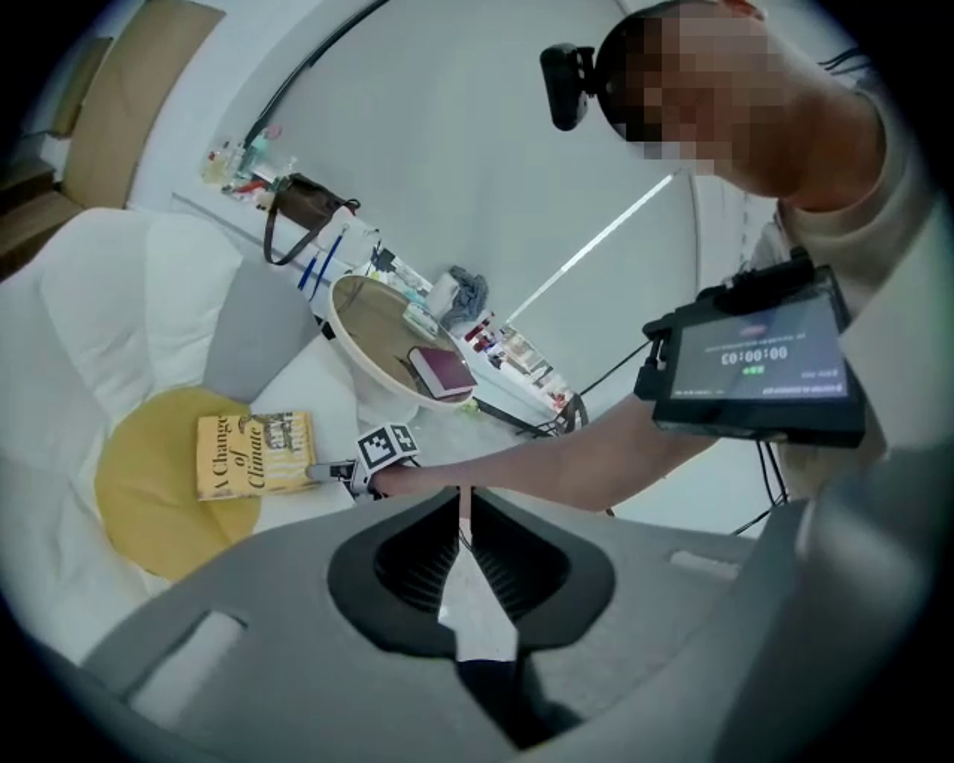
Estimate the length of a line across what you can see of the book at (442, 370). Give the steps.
Actual size ≈ 16.8 cm
Edges: (427, 347), (458, 393)
Size in pixels = √((458 − 427)² + (393 − 347)²) = 55 px
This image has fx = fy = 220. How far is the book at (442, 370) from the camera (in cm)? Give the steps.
Depth = focal length × actual size ÷ size in pixels = 220 × 16.8 ÷ 55 = 67.2 cm
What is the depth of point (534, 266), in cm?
124.8
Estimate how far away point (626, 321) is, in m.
1.83
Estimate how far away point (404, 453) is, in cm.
33.3
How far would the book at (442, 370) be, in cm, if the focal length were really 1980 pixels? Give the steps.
Depth = focal length × actual size ÷ size in pixels = 1980 × 16.8 ÷ 55 = 604.8 cm
